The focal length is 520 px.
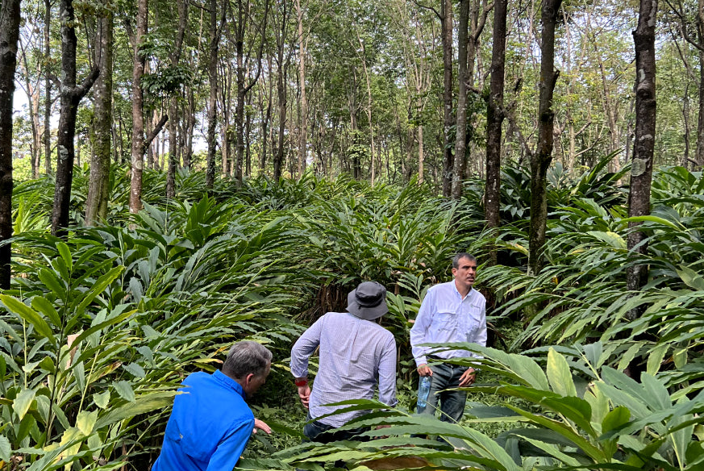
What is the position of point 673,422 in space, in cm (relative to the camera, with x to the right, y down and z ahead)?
(81, 47, 138)

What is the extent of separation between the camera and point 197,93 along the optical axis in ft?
68.5

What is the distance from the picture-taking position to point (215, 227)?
5.19 metres

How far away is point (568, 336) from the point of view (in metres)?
3.67

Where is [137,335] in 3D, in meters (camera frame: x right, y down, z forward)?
(-1.39, 0.64, 3.29)

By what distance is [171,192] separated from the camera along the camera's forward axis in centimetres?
869

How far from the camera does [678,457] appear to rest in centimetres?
143

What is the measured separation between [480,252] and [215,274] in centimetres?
319

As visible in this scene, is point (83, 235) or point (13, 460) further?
point (83, 235)

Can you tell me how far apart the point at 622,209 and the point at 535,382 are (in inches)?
170

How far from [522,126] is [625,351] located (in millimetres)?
27407

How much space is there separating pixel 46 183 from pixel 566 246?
8.10 meters

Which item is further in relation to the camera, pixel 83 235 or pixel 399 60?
pixel 399 60

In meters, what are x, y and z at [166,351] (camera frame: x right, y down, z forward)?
(-1.12, 0.70, 3.08)

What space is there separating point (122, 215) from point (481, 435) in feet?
21.6

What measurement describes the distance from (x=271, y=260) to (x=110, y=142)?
7.79 feet

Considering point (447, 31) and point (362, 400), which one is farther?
point (447, 31)

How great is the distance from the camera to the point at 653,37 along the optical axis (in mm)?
3537

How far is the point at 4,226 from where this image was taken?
3719mm

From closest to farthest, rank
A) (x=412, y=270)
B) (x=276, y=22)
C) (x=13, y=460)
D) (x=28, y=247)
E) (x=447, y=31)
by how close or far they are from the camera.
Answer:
(x=13, y=460) < (x=28, y=247) < (x=412, y=270) < (x=447, y=31) < (x=276, y=22)

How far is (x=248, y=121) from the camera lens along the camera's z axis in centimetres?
2079

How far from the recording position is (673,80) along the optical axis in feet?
81.5

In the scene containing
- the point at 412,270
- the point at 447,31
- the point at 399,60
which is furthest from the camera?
the point at 399,60
